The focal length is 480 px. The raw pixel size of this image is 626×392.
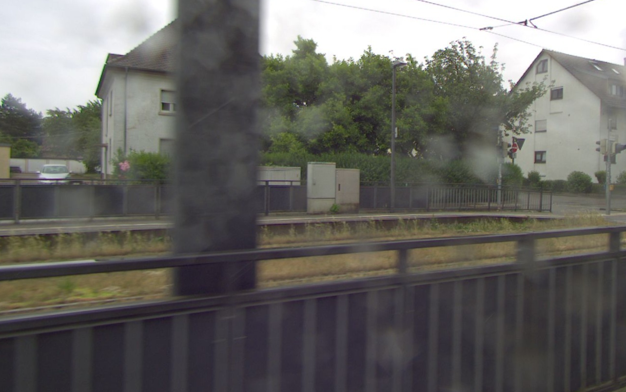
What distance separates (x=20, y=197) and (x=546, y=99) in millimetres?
42102

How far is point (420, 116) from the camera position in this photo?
22.5 metres

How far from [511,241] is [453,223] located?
3.25m

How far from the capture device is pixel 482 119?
25.1 meters

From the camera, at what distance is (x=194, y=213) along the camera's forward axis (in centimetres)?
1221

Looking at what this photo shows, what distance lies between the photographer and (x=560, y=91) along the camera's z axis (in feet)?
132

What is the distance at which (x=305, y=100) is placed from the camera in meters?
24.9

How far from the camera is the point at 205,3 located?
1.55 m

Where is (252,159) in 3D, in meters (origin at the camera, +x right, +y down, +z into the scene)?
(-0.20, -0.11, 1.59)

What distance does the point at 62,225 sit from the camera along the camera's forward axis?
912cm

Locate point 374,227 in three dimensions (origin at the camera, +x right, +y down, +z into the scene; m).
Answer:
(1.50, 0.74, 11.55)

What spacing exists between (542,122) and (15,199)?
42165mm

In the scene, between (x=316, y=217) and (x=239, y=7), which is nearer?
(x=239, y=7)

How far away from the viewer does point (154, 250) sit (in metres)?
8.63

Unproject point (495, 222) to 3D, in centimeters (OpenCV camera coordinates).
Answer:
(515, 72, 1328)

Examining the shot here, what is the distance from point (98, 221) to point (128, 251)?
1715 millimetres

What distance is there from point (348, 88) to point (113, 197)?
1491cm

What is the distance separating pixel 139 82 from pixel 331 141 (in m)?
13.6

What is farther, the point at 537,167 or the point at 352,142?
the point at 537,167

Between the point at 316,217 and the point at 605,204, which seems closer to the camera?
the point at 316,217

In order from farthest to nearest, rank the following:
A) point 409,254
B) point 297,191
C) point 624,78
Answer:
point 624,78, point 297,191, point 409,254

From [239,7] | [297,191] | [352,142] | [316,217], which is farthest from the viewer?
[352,142]

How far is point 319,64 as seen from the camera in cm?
2425
